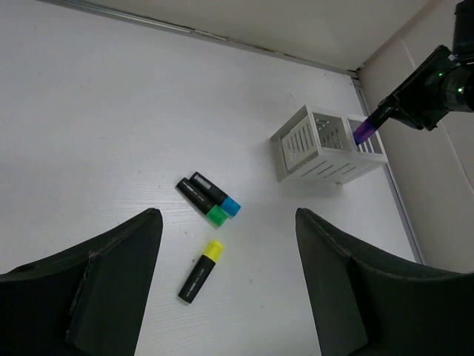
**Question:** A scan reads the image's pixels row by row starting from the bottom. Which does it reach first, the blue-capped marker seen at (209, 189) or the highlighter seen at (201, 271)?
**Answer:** The highlighter.

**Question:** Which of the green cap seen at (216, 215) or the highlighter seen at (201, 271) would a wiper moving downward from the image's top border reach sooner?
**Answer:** The green cap.

